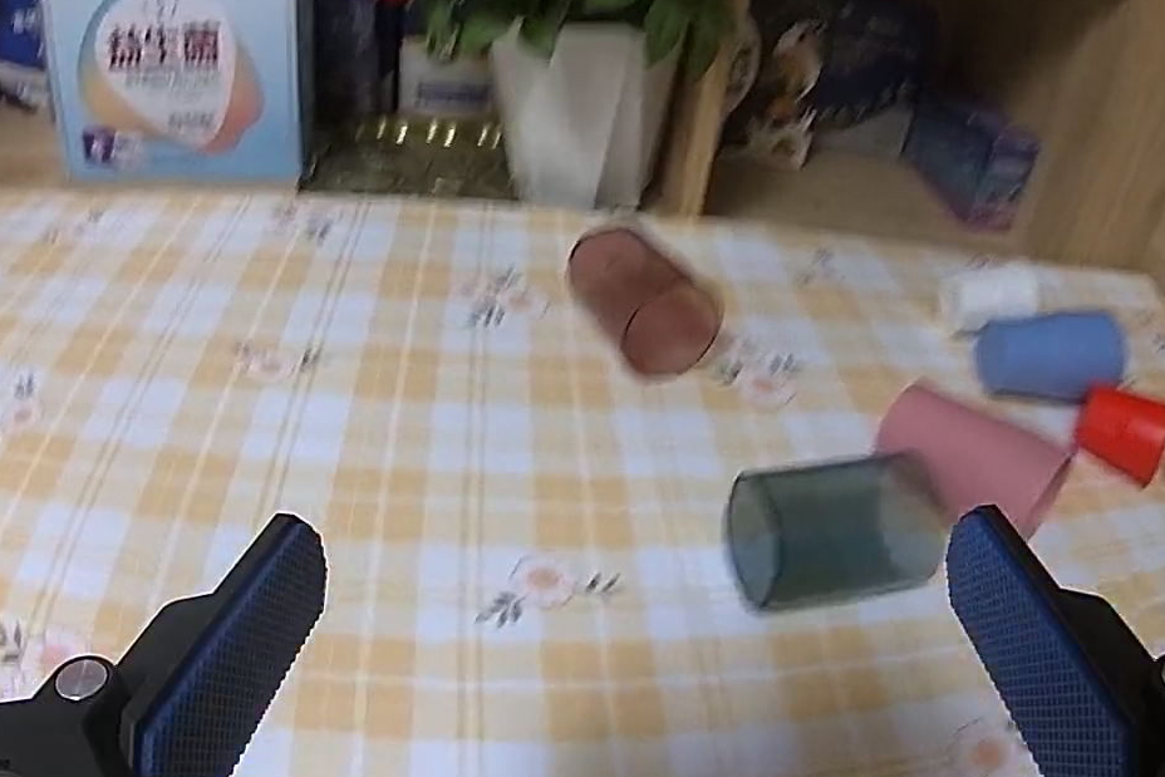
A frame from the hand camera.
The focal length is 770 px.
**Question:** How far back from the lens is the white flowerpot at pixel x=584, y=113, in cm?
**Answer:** 61.4 cm

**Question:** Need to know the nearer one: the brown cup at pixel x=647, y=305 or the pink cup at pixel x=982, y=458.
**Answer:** The pink cup

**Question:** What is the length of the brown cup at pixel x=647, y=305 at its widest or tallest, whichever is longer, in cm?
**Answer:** 11.1 cm

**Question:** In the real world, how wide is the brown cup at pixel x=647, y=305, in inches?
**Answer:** 2.5 in

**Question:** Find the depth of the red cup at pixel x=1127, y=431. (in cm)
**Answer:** 43.9 cm

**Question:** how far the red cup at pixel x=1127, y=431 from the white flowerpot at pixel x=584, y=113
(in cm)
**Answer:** 47.7 cm

